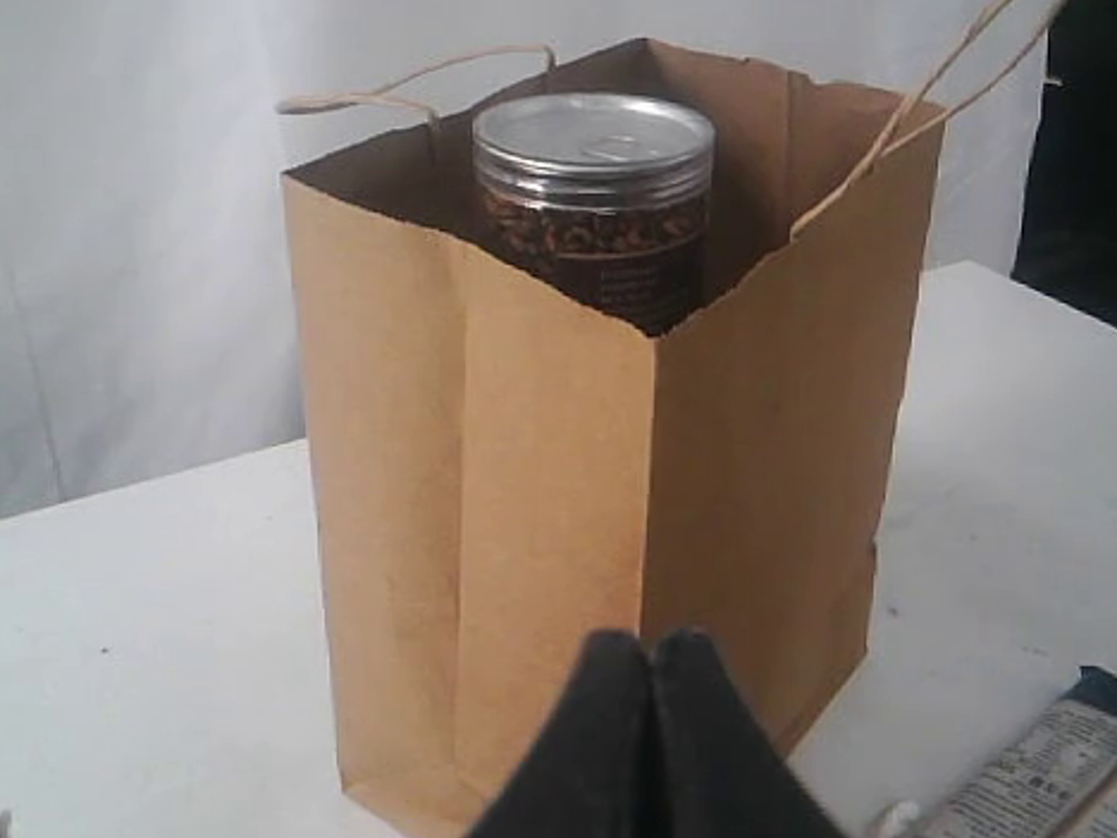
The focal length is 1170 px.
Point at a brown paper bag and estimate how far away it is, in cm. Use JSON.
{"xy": [588, 457], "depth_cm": 31.3}
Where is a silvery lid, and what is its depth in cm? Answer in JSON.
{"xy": [593, 196], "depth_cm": 33.5}
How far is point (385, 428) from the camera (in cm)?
36.2
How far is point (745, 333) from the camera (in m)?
0.320
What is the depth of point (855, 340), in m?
0.400
